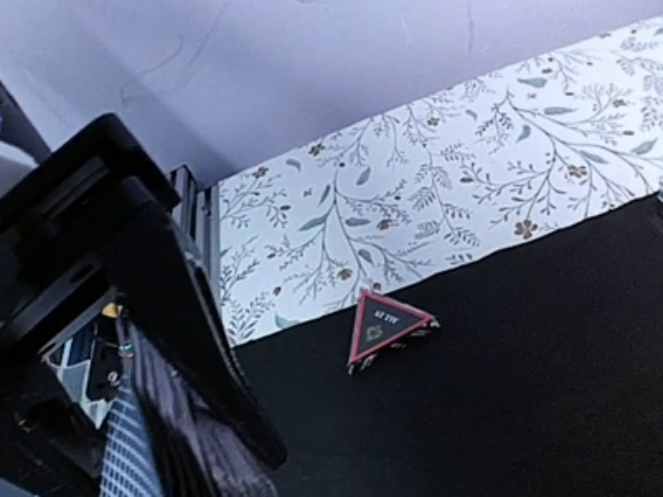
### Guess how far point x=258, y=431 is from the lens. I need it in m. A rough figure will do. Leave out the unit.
0.14

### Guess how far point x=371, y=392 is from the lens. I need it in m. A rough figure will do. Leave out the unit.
0.35

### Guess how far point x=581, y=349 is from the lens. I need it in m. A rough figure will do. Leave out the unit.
0.32

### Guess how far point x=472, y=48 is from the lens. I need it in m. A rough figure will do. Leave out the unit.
0.62

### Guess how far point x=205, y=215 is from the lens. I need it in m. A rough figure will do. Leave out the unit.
0.57

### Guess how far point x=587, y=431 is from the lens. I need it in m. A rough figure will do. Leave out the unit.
0.28

